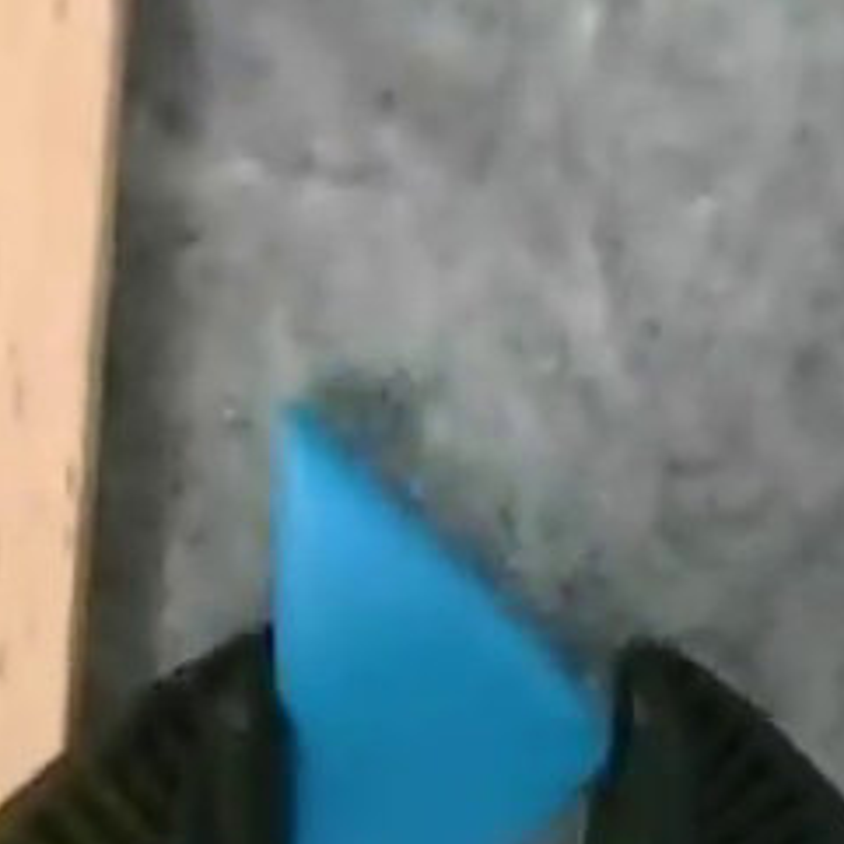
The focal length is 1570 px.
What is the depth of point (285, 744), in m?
0.111
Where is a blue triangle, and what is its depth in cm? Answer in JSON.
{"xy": [446, 733], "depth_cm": 11.0}
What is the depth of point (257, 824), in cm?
11.0
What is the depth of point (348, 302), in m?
0.113
